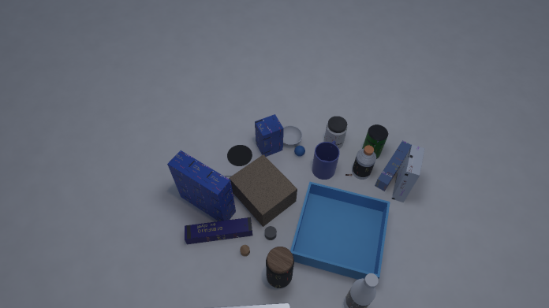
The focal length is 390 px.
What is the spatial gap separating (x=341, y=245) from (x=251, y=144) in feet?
1.533

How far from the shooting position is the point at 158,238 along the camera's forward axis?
119.6 centimetres

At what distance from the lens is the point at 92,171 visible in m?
1.325

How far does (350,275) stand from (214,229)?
0.415 meters

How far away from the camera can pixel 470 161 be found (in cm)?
135.1

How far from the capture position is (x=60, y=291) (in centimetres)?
110.9

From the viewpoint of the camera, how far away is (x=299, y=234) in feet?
3.935

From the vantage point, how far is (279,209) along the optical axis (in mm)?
1208

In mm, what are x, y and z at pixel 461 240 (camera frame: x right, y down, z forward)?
(573, 265, 1191)

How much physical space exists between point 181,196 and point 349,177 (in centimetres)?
55.4

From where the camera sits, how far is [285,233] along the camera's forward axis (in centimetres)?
120.4

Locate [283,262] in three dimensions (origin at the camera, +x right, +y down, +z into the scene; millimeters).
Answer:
(24, 278, 1009)

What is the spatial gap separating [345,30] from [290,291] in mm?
1156

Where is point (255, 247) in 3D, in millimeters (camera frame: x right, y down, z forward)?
(-54, 279, 1179)

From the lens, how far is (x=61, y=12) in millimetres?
1786

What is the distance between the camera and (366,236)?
3.921ft
